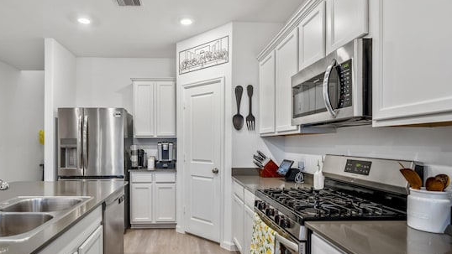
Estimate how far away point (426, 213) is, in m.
1.15
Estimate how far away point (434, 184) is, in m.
1.18
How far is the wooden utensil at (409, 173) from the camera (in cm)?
126.6
